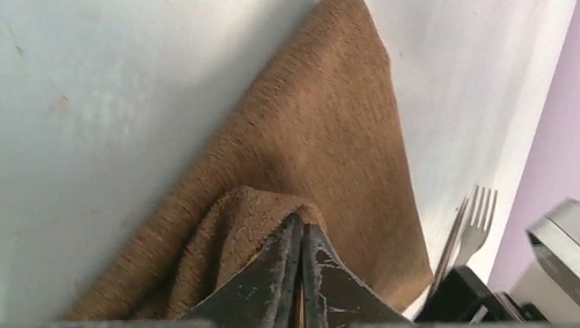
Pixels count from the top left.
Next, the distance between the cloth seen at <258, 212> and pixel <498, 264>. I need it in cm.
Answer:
Around 78.3 cm.
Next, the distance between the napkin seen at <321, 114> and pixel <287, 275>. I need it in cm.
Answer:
Around 8.2 cm.
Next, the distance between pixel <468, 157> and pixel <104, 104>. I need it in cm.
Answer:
Around 36.8 cm.
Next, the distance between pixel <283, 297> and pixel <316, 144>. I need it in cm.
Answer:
Around 9.0 cm.
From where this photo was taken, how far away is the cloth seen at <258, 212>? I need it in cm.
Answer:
Looks like 13.8 cm.
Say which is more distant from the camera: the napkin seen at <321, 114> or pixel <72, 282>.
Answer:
The napkin seen at <321, 114> is more distant.
